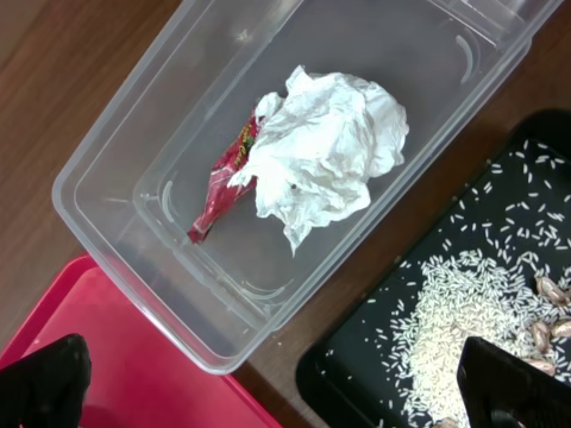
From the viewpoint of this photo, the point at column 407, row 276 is thirty-one centimetres away.
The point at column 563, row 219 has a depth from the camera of twenty-nine centimetres.
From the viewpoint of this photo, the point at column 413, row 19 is thirty-two centimetres away.
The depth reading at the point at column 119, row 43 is thirty-nine centimetres.
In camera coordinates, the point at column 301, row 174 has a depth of thirty centimetres.
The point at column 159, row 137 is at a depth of thirty-four centimetres.
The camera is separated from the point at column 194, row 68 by thirty-one centimetres.
